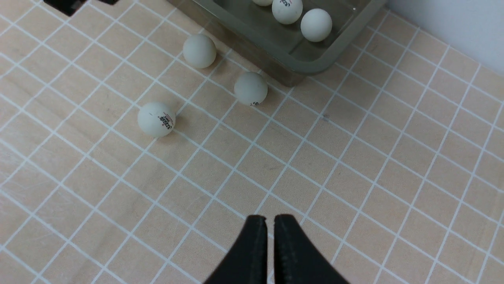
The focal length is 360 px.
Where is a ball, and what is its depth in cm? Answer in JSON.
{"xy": [156, 115], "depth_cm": 38.1}
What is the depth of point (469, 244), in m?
0.40
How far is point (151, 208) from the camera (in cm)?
38.2
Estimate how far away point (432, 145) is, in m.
0.44
